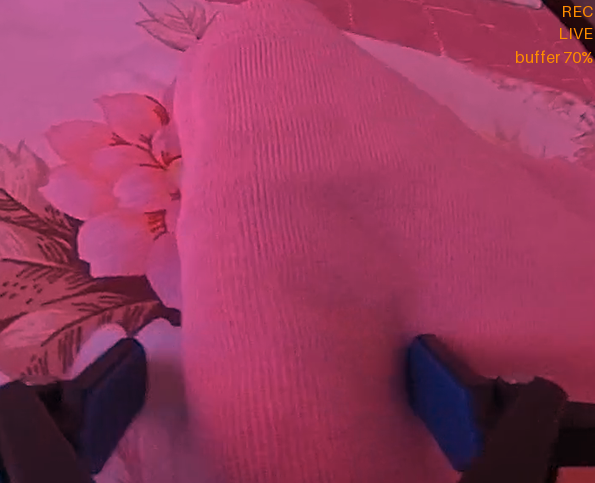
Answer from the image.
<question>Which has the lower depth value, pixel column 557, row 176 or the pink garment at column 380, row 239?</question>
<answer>The pink garment at column 380, row 239</answer>
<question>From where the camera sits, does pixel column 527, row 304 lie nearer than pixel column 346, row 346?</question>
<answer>No</answer>
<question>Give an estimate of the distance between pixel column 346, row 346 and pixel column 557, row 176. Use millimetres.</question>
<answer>130 mm</answer>
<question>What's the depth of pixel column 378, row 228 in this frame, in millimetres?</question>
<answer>152 mm</answer>
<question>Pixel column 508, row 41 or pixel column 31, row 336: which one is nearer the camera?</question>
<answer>Pixel column 31, row 336</answer>
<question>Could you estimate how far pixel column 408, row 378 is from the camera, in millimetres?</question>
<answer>133 mm</answer>
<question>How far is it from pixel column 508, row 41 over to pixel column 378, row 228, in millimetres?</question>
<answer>965 mm</answer>
